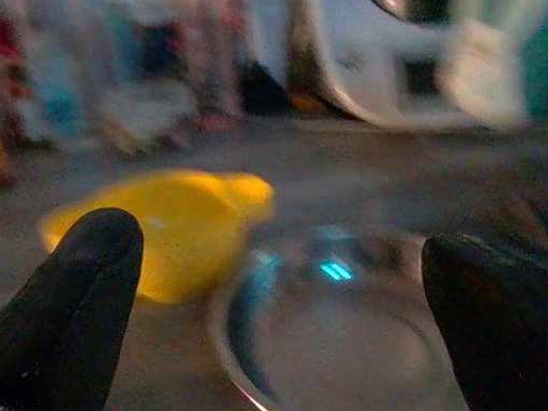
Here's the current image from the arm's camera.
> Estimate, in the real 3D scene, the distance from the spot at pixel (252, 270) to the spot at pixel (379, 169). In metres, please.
0.247 meters.
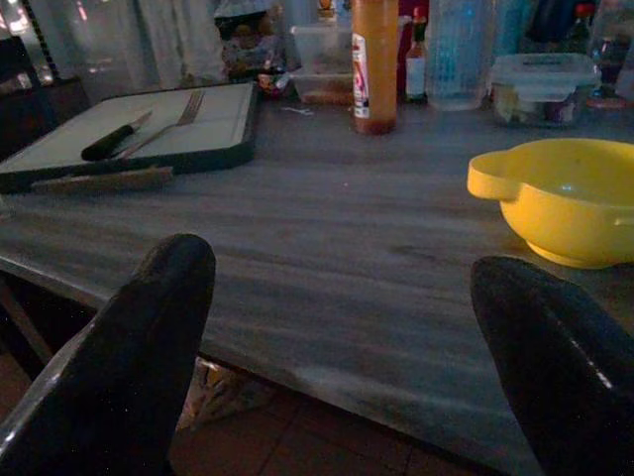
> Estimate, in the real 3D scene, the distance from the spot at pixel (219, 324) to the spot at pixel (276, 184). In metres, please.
0.185 meters.
